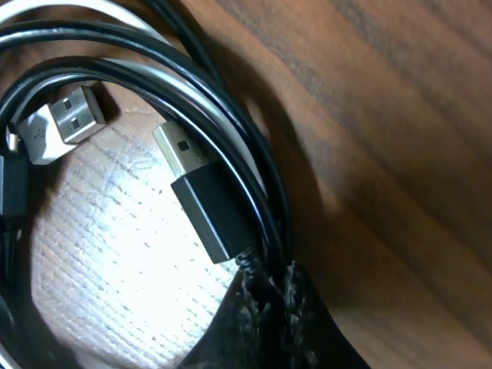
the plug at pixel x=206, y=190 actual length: 40 millimetres
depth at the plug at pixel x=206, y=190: 86 millimetres
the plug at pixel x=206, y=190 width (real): 14 millimetres
